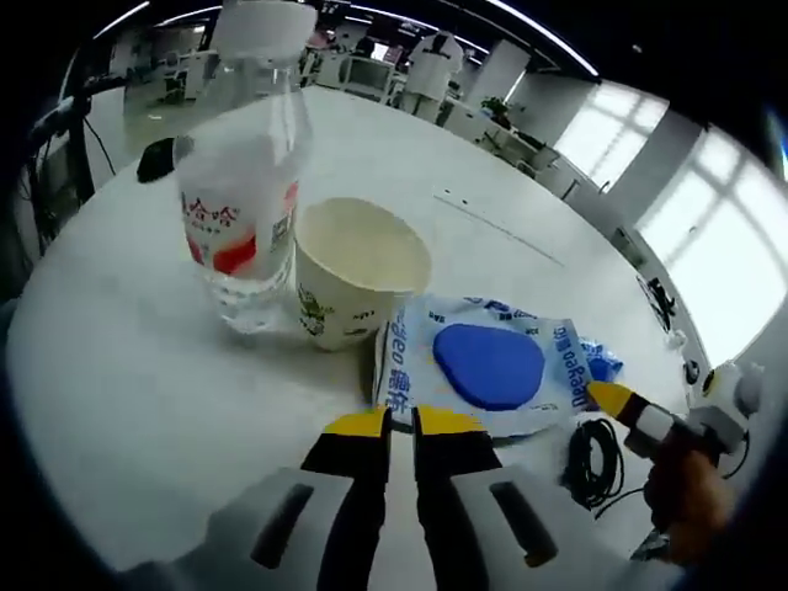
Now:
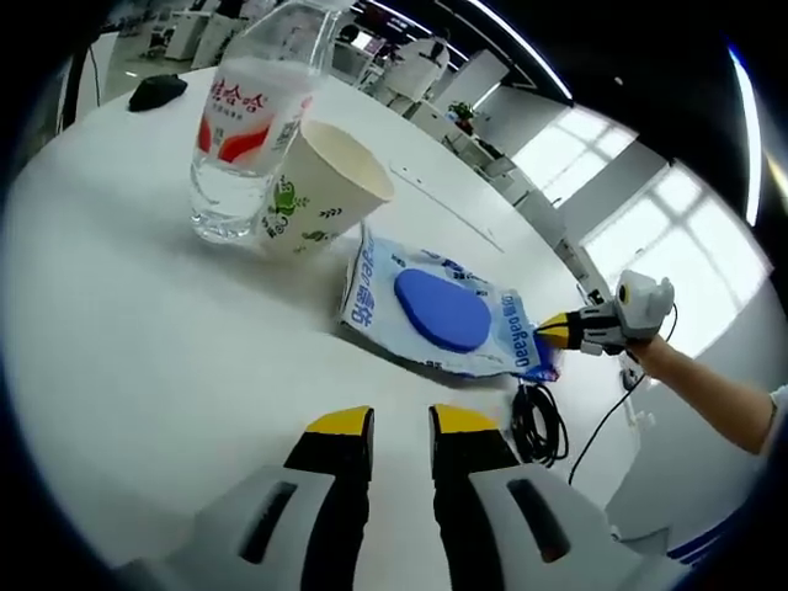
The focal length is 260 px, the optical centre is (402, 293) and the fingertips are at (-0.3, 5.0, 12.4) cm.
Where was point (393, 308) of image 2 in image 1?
[433, 377]
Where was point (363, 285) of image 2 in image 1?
[396, 366]
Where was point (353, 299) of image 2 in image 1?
[386, 387]
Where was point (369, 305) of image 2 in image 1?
[405, 388]
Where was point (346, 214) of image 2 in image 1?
[380, 314]
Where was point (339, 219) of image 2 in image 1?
[374, 318]
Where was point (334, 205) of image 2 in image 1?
[364, 308]
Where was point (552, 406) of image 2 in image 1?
[611, 438]
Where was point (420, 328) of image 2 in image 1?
[464, 394]
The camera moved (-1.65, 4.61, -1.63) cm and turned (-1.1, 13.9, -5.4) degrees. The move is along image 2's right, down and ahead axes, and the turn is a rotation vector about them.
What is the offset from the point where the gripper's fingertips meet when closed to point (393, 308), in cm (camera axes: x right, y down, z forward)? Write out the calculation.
Match in image 1: (433, 377)
Lens distortion: small
Corrected for the turn = (433, 377) rotated by (1.1, -13.9, 5.4) degrees = (362, 371)
Disparity in y = 371 − 308 = 63 px
Pixels from centre = 371 − 293 = 78 px
Depth = (focal length × move down − pixels from centre × move ahead) ÷ disparity = (260 × 4.61 − 78 × (-1.63)) ÷ 63 = (1198.6 − (-127.14)) ÷ 63 = 1325.74 ÷ 63 = 21.0 cm
Right of the camera = (x − centre x) × depth ÷ focal length = (393 − 402) × 21.0 ÷ 260 = -0.7 cm
Down from the camera = (y − centre y) × depth ÷ focal length = (308 − 293) × 21.0 ÷ 260 = 1.2 cm
Offset = (right, down, depth) − fingertips = (-0.7, 1.2, 21.0) − (-0.3, 5.0, 12.4) = (-0.4, -3.8, 8.6) cm
Is that point where the fingertips would close? no
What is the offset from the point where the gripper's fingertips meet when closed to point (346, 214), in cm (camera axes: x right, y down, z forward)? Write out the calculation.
Match in image 1: (380, 314)
Lens distortion: small
Corrected for the turn = (380, 314) rotated by (1.1, -13.9, 5.4) degrees = (312, 305)
Disparity in y = 305 − 214 = 91 px
Pixels from centre = 305 − 293 = 12 px
Depth = (focal length × move down − pixels from centre × move ahead) ÷ disparity = (260 × 4.61 − 12 × (-1.63)) ÷ 91 = (1198.6 − (-19.56)) ÷ 91 = 1218.16 ÷ 91 = 13.4 cm
Right of the camera ≈ -3.0 cm
Down from the camera ≈ -4.2 cm
Offset = (right, down, depth) − fingertips = (-3.0, -4.2, 13.4) − (-0.3, 5.0, 12.4) = (-2.7, -9.2, 1.0) cm
Is that point where the fingertips would close? no
